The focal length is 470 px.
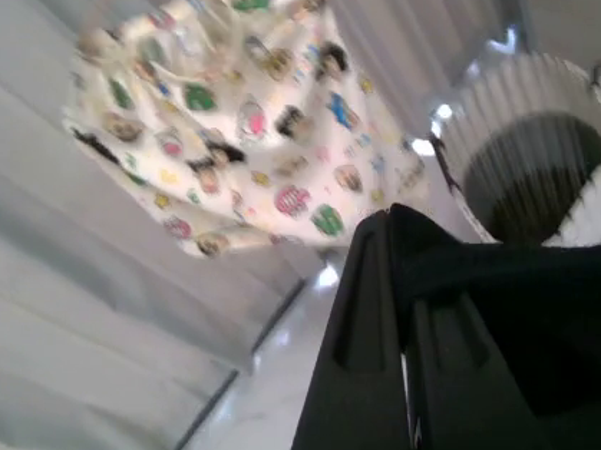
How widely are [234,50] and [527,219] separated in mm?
909

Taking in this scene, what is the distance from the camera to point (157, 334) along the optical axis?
4.513 feet

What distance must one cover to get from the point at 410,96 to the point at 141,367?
4.109ft

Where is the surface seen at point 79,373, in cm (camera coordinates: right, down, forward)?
(-58.8, 40.0, 129.0)

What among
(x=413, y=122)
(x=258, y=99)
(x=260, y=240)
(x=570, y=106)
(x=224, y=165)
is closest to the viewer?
(x=258, y=99)

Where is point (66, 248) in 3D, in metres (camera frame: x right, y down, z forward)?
(-0.574, 0.061, 1.207)

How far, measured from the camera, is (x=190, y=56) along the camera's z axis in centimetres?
56.7

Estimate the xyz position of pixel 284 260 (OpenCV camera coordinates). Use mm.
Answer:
(-49, 120, 1560)

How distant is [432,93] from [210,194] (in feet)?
4.075

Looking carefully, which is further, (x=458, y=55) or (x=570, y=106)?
(x=458, y=55)

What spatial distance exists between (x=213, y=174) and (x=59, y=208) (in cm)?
67.7

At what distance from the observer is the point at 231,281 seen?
1490 millimetres

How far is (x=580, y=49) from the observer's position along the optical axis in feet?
4.549

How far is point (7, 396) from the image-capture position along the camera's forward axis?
3.936 feet

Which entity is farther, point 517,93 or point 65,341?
point 65,341

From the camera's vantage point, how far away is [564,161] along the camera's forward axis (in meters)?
1.059

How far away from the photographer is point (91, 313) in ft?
4.161

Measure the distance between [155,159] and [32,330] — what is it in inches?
30.82

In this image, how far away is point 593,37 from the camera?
1.334m

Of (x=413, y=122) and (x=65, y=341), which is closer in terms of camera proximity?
(x=65, y=341)

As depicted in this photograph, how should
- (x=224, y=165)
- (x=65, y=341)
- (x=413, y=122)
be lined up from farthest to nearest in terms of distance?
(x=413, y=122) > (x=65, y=341) > (x=224, y=165)

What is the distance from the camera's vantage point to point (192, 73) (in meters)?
0.574

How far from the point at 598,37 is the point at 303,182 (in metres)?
1.209
